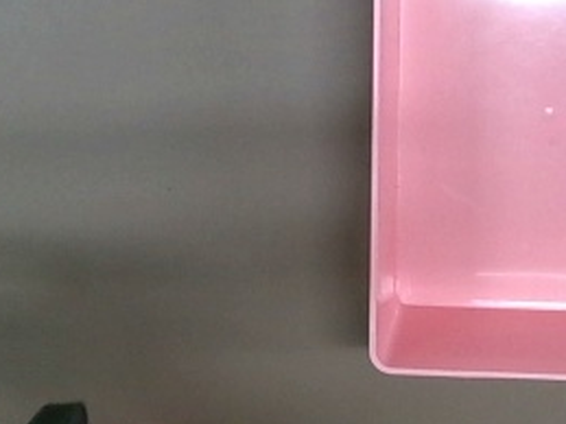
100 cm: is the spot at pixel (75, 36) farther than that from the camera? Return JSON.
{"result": false}

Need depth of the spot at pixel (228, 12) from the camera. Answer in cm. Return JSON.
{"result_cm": 62.5}

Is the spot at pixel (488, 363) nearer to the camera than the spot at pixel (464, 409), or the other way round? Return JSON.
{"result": "spot at pixel (488, 363)"}

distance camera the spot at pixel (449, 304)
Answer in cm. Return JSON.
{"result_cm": 64.6}

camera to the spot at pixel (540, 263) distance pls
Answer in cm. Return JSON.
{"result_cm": 62.5}

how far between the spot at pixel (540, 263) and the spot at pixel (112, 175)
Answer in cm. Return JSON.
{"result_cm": 33.3}

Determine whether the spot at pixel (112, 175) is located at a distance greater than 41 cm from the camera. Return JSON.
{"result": true}

